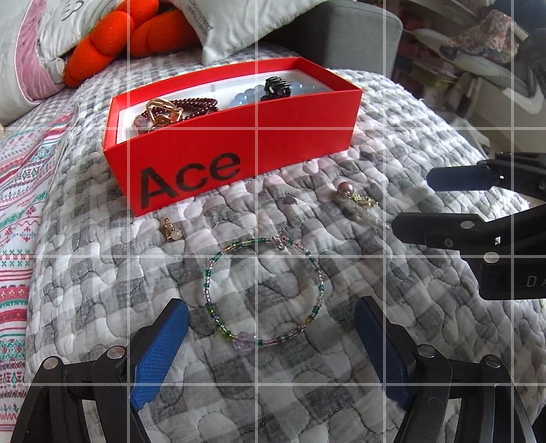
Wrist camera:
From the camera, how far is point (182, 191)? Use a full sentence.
The picture puts point (182, 191) at a depth of 161mm.
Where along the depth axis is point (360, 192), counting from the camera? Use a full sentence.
The z-distance from the camera to point (360, 192) is 174mm.
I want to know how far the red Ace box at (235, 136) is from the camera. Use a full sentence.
In camera coordinates, the red Ace box at (235, 136) has a depth of 148mm.
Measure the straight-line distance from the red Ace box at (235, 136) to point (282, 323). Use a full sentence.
The vector from the red Ace box at (235, 136) to point (282, 323) has a length of 112mm.
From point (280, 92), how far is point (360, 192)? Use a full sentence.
Between point (280, 92) and point (360, 192), the distance is 97mm.
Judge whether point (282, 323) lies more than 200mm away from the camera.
Nope
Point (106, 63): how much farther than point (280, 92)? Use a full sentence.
Subtracting the depth of point (280, 92) from that of point (106, 63) gives 297mm.
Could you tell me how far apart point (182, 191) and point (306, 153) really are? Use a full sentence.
The distance from point (182, 191) to point (306, 153) is 97mm.
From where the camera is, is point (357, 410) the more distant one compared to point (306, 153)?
Nope
